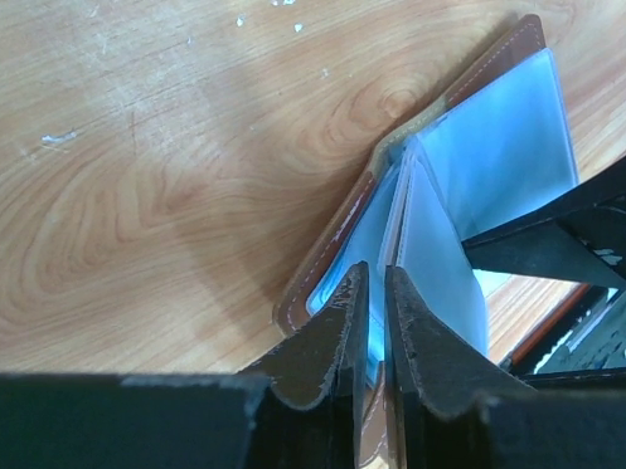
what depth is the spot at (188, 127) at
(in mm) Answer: It's 145 mm away.
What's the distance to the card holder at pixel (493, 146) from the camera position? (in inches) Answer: Around 8.1 in.
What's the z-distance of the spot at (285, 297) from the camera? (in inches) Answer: Depth: 7.2 in.
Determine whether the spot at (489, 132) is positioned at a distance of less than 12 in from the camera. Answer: yes
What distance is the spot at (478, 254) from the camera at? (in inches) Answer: Depth: 8.3 in.
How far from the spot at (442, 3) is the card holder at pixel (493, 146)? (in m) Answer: Around 0.058 m, point to point.
